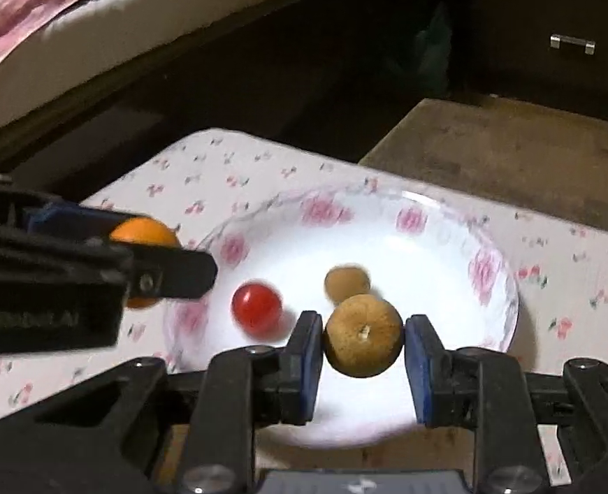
From where the camera is, is the brown round fruit at <363, 337> the more distant one compared to the surface at <483, 463>? Answer: yes
which is nearer, the small brown fruit at <346, 281> or the surface at <66, 434>
Use a full sentence. Answer: Comparing how far the small brown fruit at <346, 281> and the surface at <66, 434> are from the camera, the nearer is the surface at <66, 434>.
Say the depth of the red cherry tomato at <255, 308>. I need it in inches. Roughly is fine. Use a full sentence. Answer: The camera's distance to the red cherry tomato at <255, 308> comes out to 11 in.
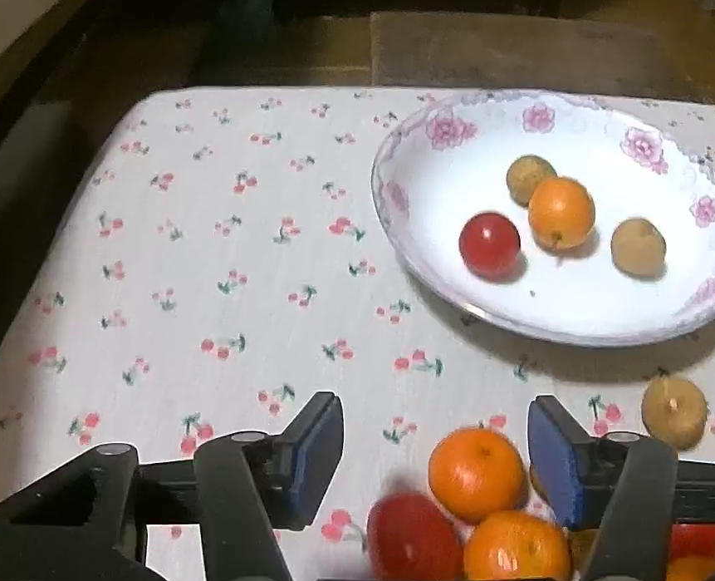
From where the camera is, is the surface at <145, 188> the more distant one compared to the red fruit at <413, 539>? Answer: yes
which is nearer, the surface at <490, 219> or the surface at <550, 445>
Use a full sentence. Answer: Comparing how far the surface at <490, 219> and the surface at <550, 445> are from the camera, the nearer is the surface at <550, 445>.
Say the depth of the surface at <311, 175>. I need it in inches. Roughly is fine. Use a full sentence. Answer: The camera's distance to the surface at <311, 175> comes out to 13 in.
